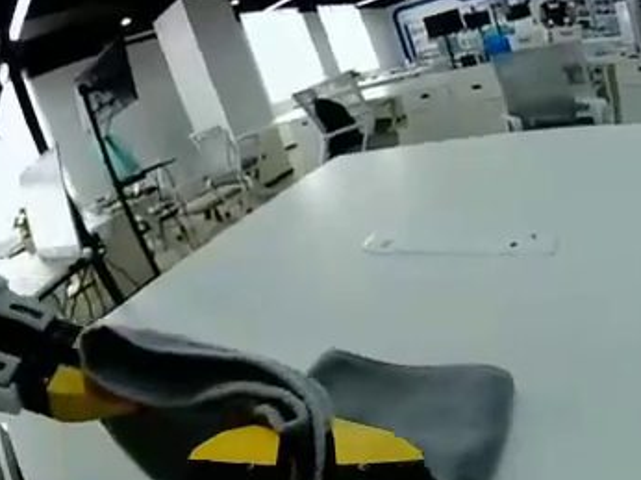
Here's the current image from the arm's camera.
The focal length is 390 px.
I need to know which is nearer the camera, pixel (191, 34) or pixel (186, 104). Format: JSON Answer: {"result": "pixel (191, 34)"}
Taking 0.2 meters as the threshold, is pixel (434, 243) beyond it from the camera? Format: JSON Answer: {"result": true}
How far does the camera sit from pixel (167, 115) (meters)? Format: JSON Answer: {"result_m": 4.75}
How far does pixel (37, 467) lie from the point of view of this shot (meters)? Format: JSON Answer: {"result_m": 0.33}
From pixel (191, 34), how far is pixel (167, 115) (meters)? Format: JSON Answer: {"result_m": 1.23}
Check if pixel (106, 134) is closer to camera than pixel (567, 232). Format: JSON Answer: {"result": false}
